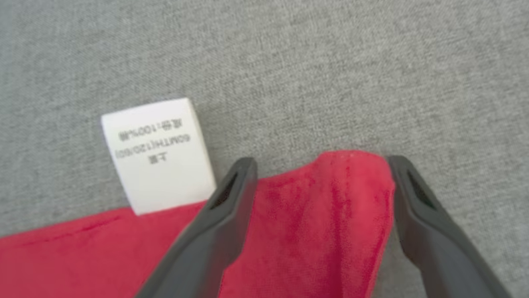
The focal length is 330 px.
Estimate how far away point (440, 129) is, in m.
0.102
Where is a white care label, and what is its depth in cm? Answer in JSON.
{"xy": [154, 136], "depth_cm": 9.2}
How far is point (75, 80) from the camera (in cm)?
12.1
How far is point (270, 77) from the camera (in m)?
0.112
